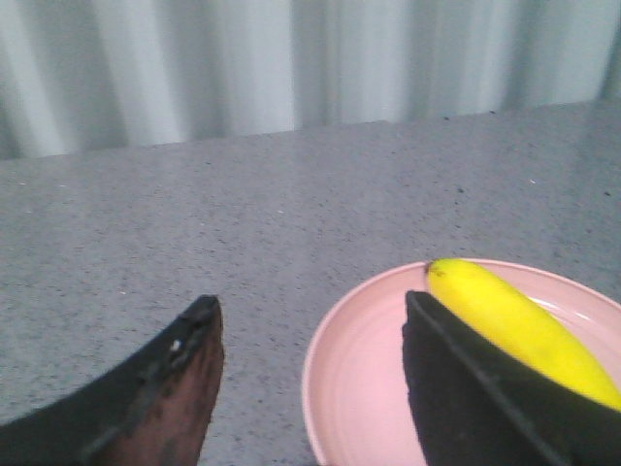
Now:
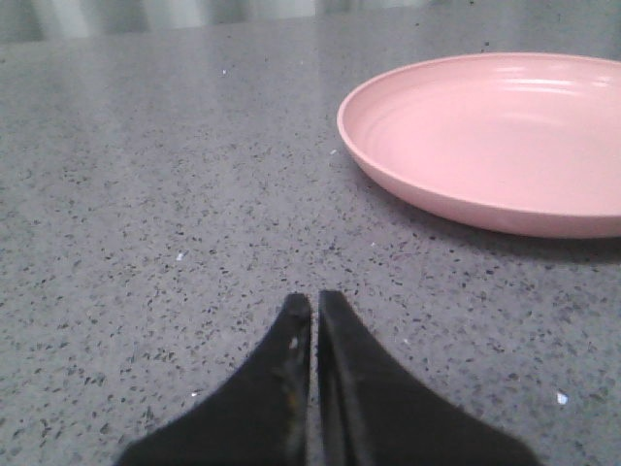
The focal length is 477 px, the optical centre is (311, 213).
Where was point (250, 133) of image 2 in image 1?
[232, 333]
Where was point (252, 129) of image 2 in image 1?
[234, 326]
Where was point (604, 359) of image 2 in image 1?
out of view
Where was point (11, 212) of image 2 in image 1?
out of view
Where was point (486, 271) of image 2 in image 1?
out of view
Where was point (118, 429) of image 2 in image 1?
out of view
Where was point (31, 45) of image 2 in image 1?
[6, 173]
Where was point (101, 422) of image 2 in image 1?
out of view
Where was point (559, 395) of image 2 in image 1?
out of view
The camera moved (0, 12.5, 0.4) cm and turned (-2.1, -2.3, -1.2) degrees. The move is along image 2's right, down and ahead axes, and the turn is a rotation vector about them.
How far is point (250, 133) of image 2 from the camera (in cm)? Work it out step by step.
Match in image 1: (232, 333)
Lens distortion: small
Corrected for the turn = (232, 333) rotated by (2.1, 2.3, 1.2) degrees = (250, 312)
Parallax in y = 312 - 133 = 179 px
Pixels from centre = 312 - 213 = 99 px
Depth = (focal length · move down - pixels from centre · move ahead) / parallax = (477 · 12.5 - 99 · 0.4) / 179 = (5962.5 - 39.6) / 179 = 5922.9 / 179 = 33.1 cm
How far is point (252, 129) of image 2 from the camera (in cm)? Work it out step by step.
Match in image 1: (234, 326)
Lens distortion: small
Corrected for the turn = (234, 326) rotated by (2.1, 2.3, 1.2) degrees = (252, 306)
Parallax in y = 306 - 129 = 177 px
Pixels from centre = 306 - 213 = 93 px
Depth = (focal length · move down - pixels from centre · move ahead) / parallax = (477 · 12.5 - 93 · 0.4) / 177 = (5962.5 - 37.2) / 177 = 5925.3 / 177 = 33.5 cm
